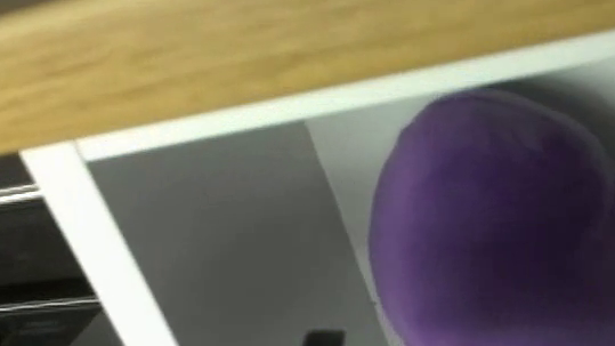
the plushie seen at column 520, row 247 compared to the point at column 207, row 103, nearer ... The point at column 207, row 103.
sensor-to-side wall seen at column 208, row 263 distance ... 195 millimeters.
the plushie seen at column 520, row 247 ↔ the point at column 354, row 94 distance ... 86 millimeters.
farthest of the point at column 354, row 94 and the point at column 540, row 244 ... The point at column 540, row 244.
farther one between the point at column 300, row 81 and the point at column 385, row 214 ... The point at column 385, row 214.
camera depth of the point at column 396, row 131 ... 242 millimeters.
